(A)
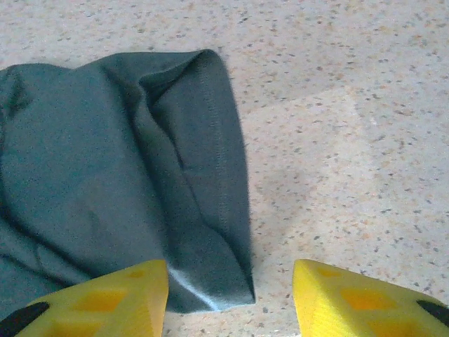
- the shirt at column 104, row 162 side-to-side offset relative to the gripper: 7.7 cm to the left.
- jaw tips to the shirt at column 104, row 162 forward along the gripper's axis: 8.7 cm.
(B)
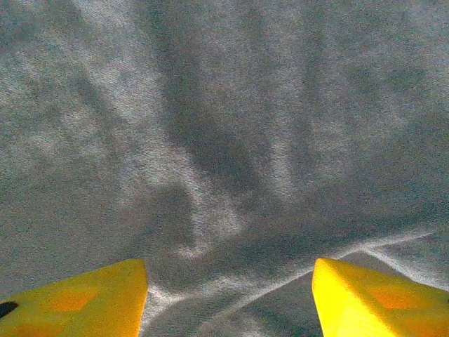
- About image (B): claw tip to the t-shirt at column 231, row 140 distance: 6.6 cm.
